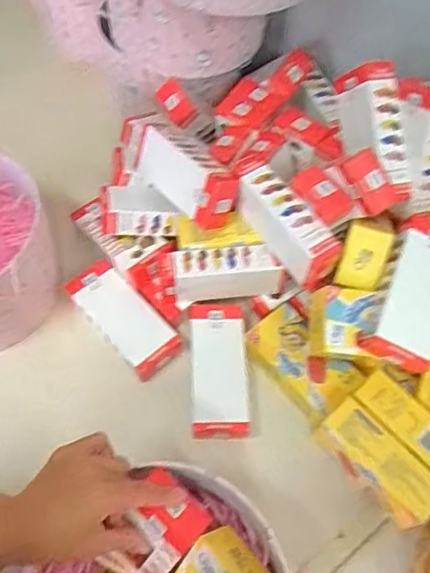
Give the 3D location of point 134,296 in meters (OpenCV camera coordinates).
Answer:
(-0.102, 0.012, 0.698)

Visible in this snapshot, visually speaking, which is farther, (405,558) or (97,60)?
(97,60)

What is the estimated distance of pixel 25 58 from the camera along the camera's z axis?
114.5 cm

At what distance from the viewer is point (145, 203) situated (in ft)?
2.505

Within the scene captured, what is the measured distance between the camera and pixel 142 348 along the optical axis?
676mm

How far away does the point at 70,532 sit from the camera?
0.433 metres

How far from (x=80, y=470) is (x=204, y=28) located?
52.7cm

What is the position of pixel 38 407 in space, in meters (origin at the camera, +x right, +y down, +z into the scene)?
(-0.215, 0.147, 0.675)

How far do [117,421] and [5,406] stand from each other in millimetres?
137

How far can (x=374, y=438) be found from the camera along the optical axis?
595 millimetres

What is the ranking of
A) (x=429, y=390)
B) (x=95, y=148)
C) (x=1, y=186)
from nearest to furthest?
1. (x=429, y=390)
2. (x=1, y=186)
3. (x=95, y=148)

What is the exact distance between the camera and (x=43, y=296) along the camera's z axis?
69.7cm

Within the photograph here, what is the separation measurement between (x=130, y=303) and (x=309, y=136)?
31.0cm

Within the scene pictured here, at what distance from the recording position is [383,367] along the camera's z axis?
0.641 m

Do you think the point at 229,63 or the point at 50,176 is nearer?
the point at 229,63

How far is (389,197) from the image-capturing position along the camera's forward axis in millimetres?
586

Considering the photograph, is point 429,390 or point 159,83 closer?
point 429,390

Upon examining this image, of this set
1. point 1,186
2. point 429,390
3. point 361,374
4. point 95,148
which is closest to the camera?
point 429,390

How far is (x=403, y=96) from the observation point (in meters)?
0.619

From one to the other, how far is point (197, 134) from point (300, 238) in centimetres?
26.9

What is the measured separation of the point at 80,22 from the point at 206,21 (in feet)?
1.227

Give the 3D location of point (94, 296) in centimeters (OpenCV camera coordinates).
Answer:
(-15.4, 1.2, 70.5)

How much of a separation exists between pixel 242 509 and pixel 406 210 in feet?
1.242
